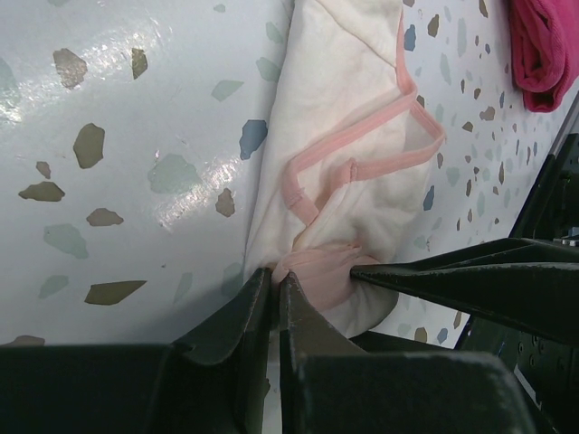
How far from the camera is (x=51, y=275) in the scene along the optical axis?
4.10 inches

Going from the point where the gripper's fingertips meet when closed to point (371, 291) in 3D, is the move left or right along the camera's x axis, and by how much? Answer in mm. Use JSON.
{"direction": "right", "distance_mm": 47}

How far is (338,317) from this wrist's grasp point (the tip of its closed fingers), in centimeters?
4.1

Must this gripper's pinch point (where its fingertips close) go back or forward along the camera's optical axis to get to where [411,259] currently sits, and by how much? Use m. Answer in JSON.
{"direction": "forward", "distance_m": 0.083}

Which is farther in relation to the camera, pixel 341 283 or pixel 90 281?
pixel 341 283

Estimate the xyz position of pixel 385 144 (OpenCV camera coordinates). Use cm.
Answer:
(4.7, -3.9, 18.3)

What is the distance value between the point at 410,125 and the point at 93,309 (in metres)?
0.18

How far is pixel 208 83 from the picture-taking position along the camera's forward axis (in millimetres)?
133

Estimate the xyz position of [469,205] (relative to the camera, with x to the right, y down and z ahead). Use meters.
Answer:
(0.140, -0.011, 0.282)

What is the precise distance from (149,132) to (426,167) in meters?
0.14

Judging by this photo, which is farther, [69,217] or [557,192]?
[557,192]

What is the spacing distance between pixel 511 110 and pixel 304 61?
0.27m

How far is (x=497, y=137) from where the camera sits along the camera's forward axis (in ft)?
1.02

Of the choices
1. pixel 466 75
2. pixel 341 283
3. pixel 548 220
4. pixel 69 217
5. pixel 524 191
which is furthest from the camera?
pixel 548 220

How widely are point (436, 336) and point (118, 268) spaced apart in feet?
0.76

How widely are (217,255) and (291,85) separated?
0.08 metres

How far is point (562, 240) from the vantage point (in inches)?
15.87

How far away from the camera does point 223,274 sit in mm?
142

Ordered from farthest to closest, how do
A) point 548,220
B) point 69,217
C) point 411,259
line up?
point 548,220 > point 411,259 > point 69,217

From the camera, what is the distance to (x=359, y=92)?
0.18m

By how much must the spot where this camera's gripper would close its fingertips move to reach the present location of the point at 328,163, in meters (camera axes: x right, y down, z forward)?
(0.023, -0.050, 0.013)

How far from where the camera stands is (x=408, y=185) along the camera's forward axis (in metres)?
0.18

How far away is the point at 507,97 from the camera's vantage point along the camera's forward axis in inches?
12.60

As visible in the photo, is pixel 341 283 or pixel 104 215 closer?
pixel 104 215

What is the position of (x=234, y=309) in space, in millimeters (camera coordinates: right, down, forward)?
(-17, 25, 99)

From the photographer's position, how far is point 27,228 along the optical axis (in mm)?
100

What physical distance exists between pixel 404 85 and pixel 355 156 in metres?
0.07
